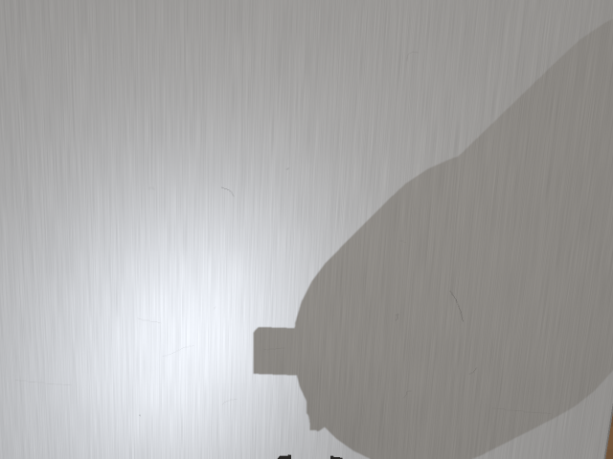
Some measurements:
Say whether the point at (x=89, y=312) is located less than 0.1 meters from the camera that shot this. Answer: No
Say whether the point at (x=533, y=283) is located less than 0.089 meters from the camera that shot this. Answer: No
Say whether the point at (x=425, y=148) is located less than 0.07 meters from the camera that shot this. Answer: No
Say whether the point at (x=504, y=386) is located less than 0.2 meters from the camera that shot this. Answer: Yes
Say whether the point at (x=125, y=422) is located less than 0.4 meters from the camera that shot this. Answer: Yes
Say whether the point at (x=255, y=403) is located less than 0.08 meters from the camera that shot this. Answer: No
